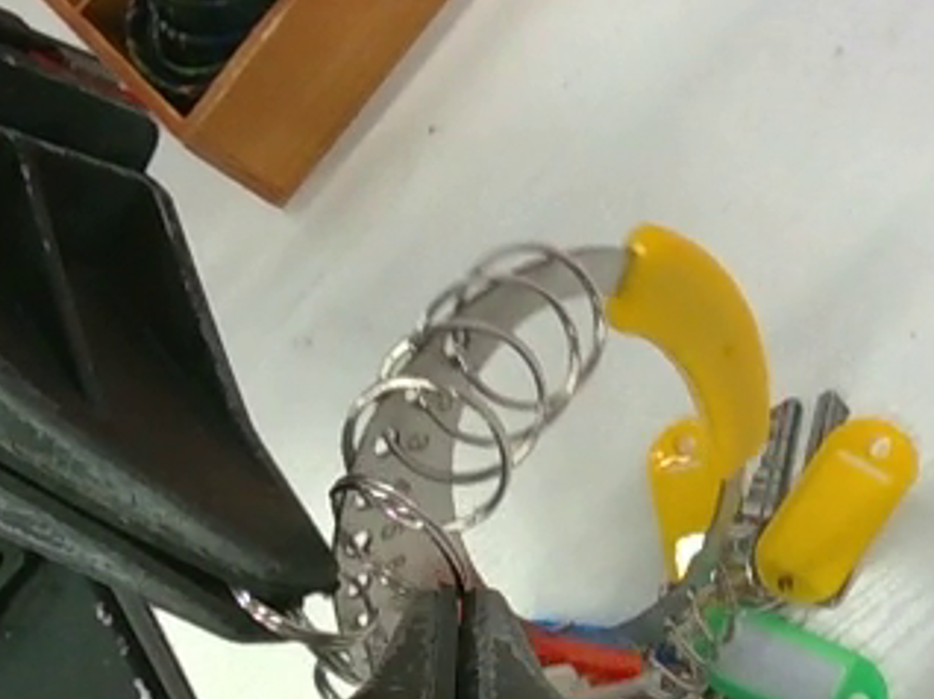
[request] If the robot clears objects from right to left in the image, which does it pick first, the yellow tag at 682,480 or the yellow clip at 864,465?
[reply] The yellow clip.
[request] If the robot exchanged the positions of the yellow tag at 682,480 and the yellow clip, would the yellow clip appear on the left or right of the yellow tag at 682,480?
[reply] Left.
